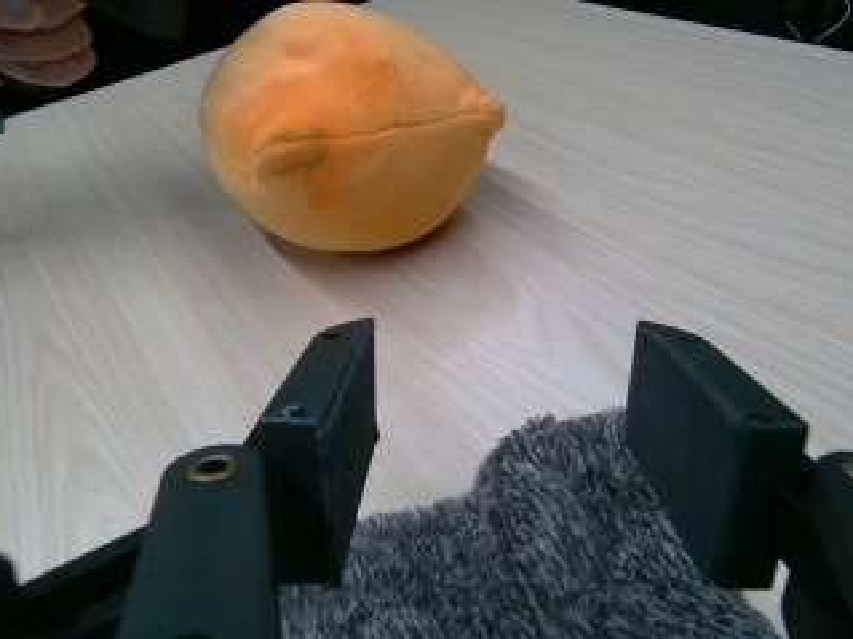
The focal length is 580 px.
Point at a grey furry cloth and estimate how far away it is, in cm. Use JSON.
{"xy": [544, 557], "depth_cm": 13.4}
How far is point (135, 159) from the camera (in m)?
0.417
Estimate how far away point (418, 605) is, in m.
0.145
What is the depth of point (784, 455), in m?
0.070
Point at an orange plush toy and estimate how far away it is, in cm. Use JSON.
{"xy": [348, 118], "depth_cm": 22.7}
